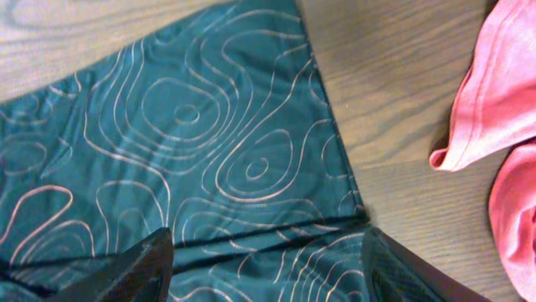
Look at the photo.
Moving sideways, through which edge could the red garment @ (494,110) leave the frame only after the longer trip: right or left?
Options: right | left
left
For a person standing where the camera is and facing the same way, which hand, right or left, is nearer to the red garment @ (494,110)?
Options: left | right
right
